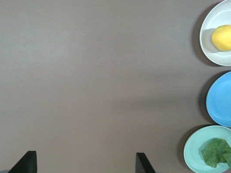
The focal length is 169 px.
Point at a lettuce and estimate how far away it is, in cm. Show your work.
Pixel: (217, 152)
Endpoints: (216, 166), (224, 139)
Apparent size = √((224 − 216)² + (166 − 139)²) = 28 px
Physical size ≈ 10.1 cm
Distance from the camera = focal length × physical size / apparent size = 169 × 10.1 / 28 = 61.0 cm
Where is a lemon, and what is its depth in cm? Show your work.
Pixel: (223, 37)
Endpoints: (222, 25), (222, 51)
Apparent size = 51 − 25 = 26 px
Physical size ≈ 7.3 cm
Distance from the camera = focal length × physical size / apparent size = 169 × 7.3 / 26 = 47.5 cm
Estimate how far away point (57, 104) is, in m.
0.600
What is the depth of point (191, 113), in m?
0.597
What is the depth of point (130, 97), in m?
0.588
